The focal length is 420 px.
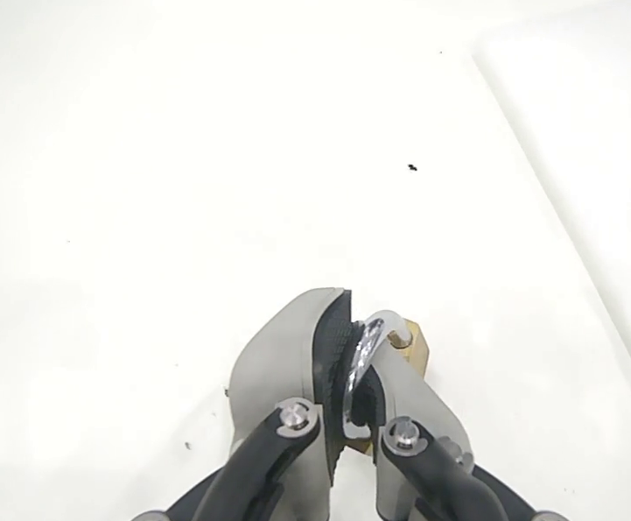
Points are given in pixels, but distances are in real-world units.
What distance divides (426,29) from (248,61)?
3.29 inches

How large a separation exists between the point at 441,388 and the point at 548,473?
0.183ft

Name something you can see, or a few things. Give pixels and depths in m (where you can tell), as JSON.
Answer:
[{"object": "white table", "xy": [77, 128], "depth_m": 0.202}, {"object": "small brass padlock", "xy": [416, 345]}]

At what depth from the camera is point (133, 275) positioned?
7.18 inches

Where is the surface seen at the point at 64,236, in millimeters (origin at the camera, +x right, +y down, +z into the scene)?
(-106, -10, 189)

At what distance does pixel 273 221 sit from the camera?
0.185 m

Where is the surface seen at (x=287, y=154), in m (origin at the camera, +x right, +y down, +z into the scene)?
(-0.012, -0.045, 0.192)

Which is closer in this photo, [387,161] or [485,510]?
[485,510]

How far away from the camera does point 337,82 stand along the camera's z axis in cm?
20.0

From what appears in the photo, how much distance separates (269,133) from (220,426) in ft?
0.415

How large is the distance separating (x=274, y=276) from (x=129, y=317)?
6.2cm

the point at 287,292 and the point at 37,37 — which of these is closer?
the point at 287,292

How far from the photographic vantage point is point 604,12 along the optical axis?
20.2cm

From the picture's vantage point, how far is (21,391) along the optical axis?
0.172 m

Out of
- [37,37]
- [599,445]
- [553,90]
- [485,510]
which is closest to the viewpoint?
[485,510]

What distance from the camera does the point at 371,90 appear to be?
19.8cm

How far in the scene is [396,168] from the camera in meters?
0.187

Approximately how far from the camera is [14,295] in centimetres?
18.3
